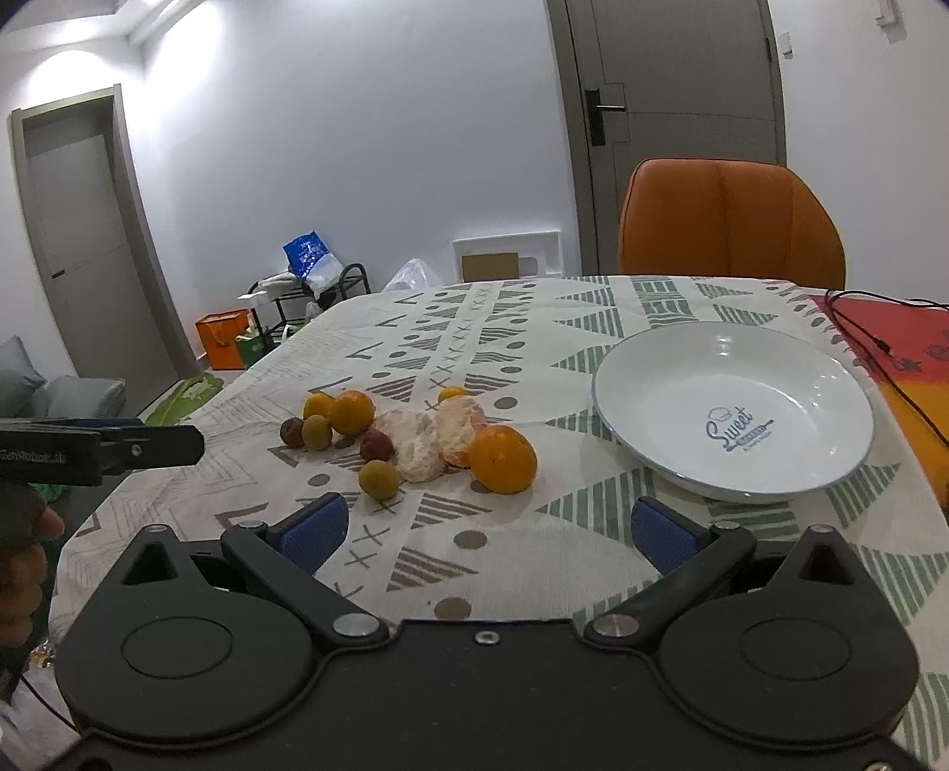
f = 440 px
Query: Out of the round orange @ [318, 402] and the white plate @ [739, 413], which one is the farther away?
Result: The round orange.
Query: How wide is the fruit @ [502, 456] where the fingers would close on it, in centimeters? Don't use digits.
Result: Four centimetres.
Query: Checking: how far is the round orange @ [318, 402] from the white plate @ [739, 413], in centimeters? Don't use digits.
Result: Thirty-five centimetres.
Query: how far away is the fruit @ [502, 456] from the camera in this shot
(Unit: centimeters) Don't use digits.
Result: Twenty-six centimetres.
